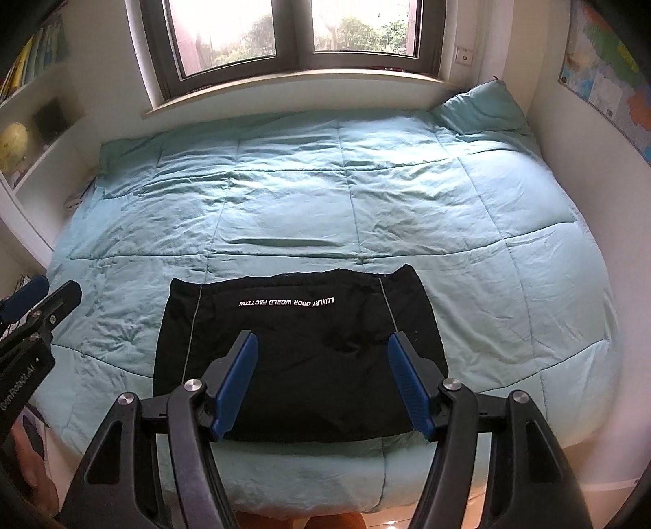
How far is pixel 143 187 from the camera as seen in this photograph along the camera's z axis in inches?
30.28

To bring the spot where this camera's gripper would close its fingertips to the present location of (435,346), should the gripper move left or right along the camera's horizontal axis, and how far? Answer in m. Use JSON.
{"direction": "right", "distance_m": 0.191}

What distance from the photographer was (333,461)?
0.329m

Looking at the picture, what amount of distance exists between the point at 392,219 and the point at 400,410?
1.519ft

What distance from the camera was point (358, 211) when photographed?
0.661m

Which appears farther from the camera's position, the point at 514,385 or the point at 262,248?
the point at 262,248

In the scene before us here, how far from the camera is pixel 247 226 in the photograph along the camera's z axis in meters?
0.650

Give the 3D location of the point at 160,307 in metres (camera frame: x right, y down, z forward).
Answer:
(-0.404, 0.086, 0.518)

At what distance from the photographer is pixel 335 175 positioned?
0.741 m

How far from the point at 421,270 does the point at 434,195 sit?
258mm

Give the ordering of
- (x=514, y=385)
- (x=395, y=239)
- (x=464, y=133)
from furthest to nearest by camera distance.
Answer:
(x=464, y=133) → (x=395, y=239) → (x=514, y=385)

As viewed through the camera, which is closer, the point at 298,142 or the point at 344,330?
the point at 344,330

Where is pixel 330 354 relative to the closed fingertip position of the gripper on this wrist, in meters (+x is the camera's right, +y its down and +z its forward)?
(0.010, 0.099, 0.271)

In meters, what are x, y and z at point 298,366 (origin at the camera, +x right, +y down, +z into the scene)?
(-0.043, 0.153, 0.385)

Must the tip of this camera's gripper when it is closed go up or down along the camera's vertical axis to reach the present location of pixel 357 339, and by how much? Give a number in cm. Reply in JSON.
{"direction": "down", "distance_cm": 7.7}

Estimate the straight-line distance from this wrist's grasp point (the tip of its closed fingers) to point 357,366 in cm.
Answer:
29.2

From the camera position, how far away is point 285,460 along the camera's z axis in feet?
1.086

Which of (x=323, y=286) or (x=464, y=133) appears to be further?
(x=464, y=133)

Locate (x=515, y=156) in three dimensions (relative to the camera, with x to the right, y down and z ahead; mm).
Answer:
(630, -383, 580)

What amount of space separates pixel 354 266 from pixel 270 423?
14.80 inches

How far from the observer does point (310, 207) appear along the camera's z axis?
67.3 centimetres

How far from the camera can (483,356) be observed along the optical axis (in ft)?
1.408

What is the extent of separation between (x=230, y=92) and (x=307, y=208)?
656mm

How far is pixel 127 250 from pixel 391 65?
1247 mm

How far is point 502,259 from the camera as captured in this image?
50.5 centimetres

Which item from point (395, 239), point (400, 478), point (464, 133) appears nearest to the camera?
point (400, 478)

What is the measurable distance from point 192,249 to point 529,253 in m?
0.881
